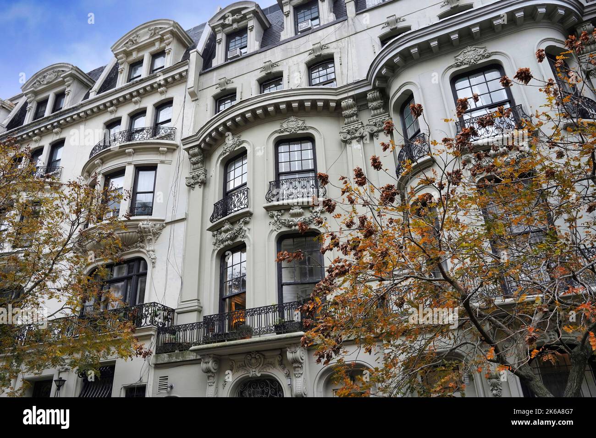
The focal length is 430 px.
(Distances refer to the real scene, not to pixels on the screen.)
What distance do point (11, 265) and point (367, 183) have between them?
12281 mm

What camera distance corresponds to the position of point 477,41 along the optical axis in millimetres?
15125

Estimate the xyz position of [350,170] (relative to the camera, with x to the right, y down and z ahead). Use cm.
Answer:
(197, -180, 1594)

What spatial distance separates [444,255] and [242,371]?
327 inches

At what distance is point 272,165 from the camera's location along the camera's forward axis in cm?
1689

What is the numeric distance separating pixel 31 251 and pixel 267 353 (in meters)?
9.01

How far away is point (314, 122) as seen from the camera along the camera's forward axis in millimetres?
17344

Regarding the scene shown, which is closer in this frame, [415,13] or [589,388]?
[589,388]

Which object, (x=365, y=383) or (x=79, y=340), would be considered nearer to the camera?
(x=365, y=383)

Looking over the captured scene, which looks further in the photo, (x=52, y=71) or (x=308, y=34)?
(x=52, y=71)

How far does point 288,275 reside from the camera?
1495 cm

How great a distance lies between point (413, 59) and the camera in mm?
15688

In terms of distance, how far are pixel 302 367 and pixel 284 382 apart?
77 centimetres

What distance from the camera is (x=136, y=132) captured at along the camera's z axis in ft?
70.7

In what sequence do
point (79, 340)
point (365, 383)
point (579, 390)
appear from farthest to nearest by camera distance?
point (79, 340) > point (365, 383) > point (579, 390)

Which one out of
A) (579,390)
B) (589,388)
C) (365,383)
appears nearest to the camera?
(579,390)

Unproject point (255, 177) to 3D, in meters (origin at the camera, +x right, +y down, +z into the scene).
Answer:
(-1.66, -1.62, 16.72)

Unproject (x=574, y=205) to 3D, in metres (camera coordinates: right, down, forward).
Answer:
(4.97, -0.23, 7.68)

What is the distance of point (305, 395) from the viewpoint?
1255cm

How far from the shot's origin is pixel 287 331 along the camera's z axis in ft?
43.2

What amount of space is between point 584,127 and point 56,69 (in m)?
29.2

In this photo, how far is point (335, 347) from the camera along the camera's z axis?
8273mm

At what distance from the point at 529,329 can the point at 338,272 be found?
3.22 m
